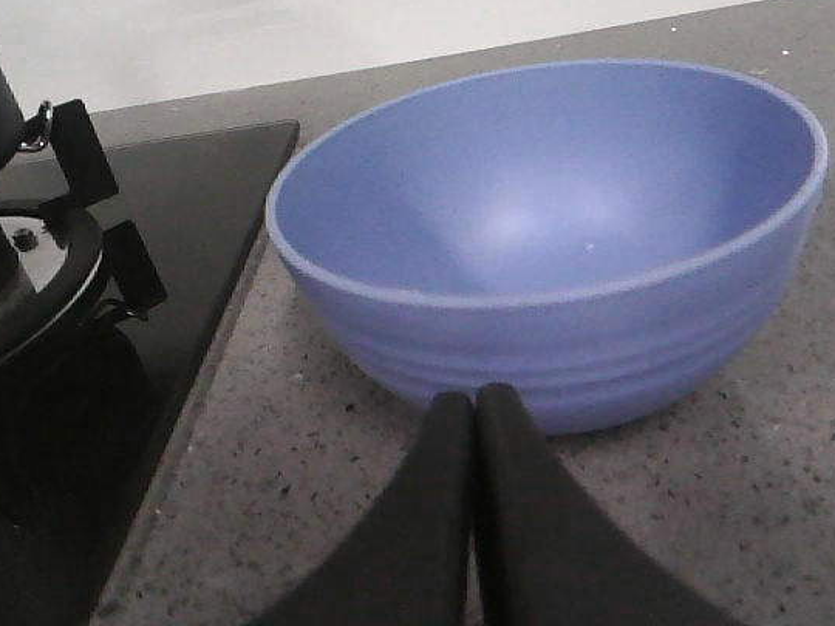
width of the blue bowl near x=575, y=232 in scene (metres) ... 0.119
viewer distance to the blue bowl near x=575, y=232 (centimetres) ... 28.6
